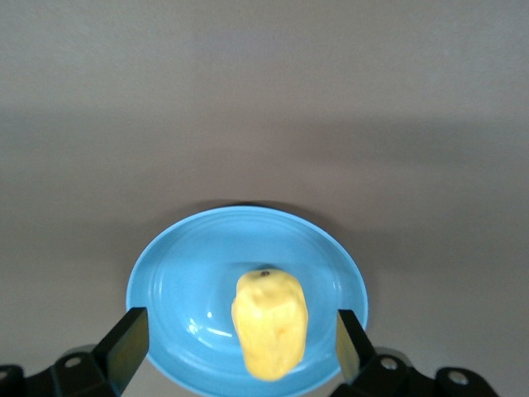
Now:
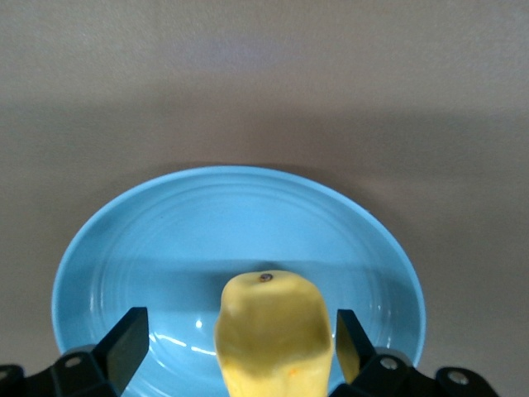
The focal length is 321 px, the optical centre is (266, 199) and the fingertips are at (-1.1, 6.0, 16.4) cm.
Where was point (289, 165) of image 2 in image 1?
[282, 203]
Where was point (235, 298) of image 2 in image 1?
[245, 287]
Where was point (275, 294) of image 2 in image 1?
[270, 283]
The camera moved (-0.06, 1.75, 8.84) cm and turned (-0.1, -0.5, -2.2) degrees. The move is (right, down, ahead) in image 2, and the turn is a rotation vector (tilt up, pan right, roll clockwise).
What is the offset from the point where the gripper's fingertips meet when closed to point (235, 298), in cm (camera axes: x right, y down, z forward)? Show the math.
Same point in image 1: (245, 287)
Lens distortion: small, but the point shifts too little to triangulate reliably
Depth by eye ≈ 15.0 cm
Right of the camera = (x - centre x) * depth / focal length = (235 - 266) * 15.0 / 321 = -1.4 cm
Down from the camera = (y - centre y) * depth / focal length = (298 - 199) * 15.0 / 321 = 4.6 cm
Offset = (right, down, depth) - fingertips = (-1.4, 4.6, 15.0) - (-1.1, 6.0, 16.4) = (-0.3, -1.4, -1.4) cm
Would the fingertips close on that exact spot? maybe
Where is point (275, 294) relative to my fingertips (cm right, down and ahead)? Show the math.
Same point in image 1: (270, 283)
Lens distortion: small, but the point shifts too little to triangulate reliably
Depth by eye ≈ 14.9 cm
Right of the camera = (x - centre x) * depth / focal length = (275 - 266) * 14.9 / 321 = 0.4 cm
Down from the camera = (y - centre y) * depth / focal length = (294 - 199) * 14.9 / 321 = 4.4 cm
Offset = (right, down, depth) - fingertips = (0.4, 4.4, 14.9) - (-1.1, 6.0, 16.4) = (1.5, -1.6, -1.5) cm
Would the fingertips close on that exact spot? maybe
